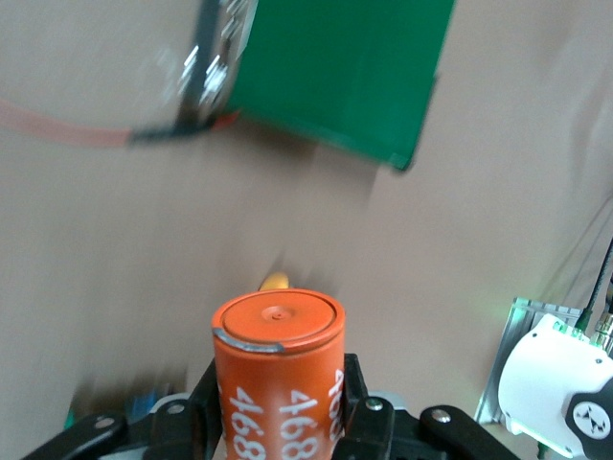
the spot at pixel (79, 278) camera range	265 mm.
the spot at pixel (588, 134) z distance from camera	524 mm.
viewer distance to the spot at pixel (403, 390)	444 mm.
3D distance between the spot at pixel (445, 54) and the spot at pixel (588, 134)	298 mm.
distance from the spot at pixel (79, 278) to the spot at pixel (515, 123)	485 mm.
